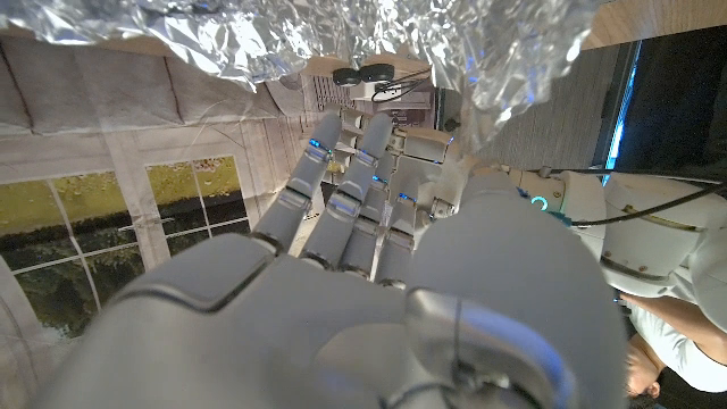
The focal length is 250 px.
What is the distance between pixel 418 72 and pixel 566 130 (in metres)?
1.844

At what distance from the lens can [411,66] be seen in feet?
1.823

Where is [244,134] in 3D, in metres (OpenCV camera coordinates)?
(-0.264, -0.156, 0.540)

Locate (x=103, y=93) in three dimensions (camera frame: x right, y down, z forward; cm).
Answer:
(-43.4, -18.1, 41.5)

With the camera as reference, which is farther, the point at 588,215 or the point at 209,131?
the point at 209,131

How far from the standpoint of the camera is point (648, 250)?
0.200 m

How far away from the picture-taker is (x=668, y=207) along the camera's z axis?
0.190m

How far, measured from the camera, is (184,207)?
50.0 centimetres

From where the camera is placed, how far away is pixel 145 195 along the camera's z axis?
47.0 centimetres

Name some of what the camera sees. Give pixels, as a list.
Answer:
- foil (340, 46)

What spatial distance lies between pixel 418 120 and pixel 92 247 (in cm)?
90.8

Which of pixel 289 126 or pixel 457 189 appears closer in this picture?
pixel 457 189

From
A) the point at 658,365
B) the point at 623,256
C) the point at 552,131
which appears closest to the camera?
the point at 623,256

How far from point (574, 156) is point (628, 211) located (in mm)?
2155

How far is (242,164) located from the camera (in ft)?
1.780

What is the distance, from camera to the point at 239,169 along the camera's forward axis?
1.769 feet

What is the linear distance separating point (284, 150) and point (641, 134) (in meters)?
2.205

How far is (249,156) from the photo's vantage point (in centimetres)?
54.8
